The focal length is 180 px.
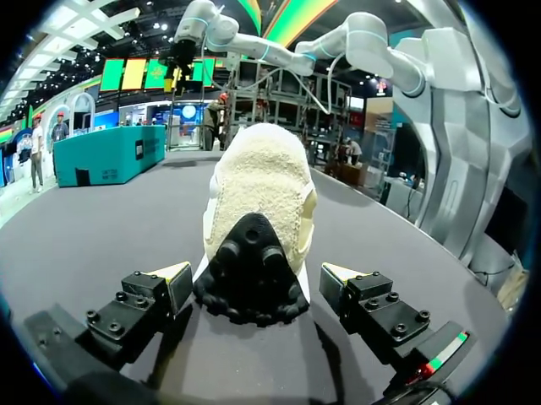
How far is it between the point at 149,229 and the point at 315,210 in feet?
0.858

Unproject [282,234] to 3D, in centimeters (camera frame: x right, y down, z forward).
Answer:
(0.8, 1.5, 8.1)

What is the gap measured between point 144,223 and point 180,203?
0.078 m

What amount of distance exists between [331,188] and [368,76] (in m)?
5.051

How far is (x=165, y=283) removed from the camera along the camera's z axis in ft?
0.215

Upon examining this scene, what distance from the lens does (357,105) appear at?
355.3 centimetres

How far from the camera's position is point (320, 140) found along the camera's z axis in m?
2.579

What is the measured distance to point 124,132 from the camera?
300 mm

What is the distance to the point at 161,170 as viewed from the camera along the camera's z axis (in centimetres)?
46.9

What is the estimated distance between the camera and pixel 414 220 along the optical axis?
78.0 centimetres

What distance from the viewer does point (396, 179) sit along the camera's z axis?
101.1cm

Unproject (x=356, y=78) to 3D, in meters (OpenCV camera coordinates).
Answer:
(2.541, -3.471, 3.614)

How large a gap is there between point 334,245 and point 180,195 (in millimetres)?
270

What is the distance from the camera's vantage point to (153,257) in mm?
150

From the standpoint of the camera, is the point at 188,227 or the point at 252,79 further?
the point at 252,79

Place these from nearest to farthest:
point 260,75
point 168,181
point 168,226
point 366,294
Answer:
1. point 366,294
2. point 168,226
3. point 168,181
4. point 260,75

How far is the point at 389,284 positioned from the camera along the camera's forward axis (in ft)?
0.206

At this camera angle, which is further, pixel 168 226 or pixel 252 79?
pixel 252 79

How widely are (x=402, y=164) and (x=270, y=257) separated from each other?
1.449m

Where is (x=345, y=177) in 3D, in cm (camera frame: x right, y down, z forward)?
(158.9, -49.0, 328.4)

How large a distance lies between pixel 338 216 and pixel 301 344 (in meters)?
0.237

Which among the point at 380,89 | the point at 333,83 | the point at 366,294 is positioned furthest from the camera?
the point at 380,89

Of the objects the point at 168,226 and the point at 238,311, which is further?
the point at 168,226
